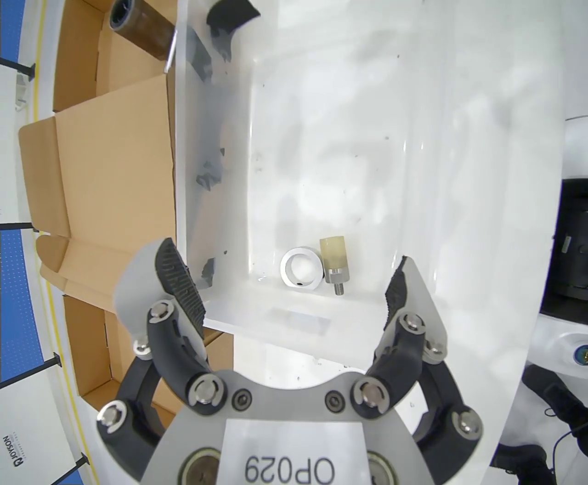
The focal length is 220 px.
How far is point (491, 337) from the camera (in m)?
0.19
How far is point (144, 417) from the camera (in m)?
0.07
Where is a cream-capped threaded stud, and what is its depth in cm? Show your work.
Position in the image: (334, 265)
Edges: (331, 237), (339, 295)
Apparent span = √((339 - 331)² + (295 - 237)²) = 59 px
Actual span ≈ 6.1 cm
Depth = focal length · actual span / apparent span = 220 · 6.1 / 59 = 22.7 cm
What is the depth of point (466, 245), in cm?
19.1
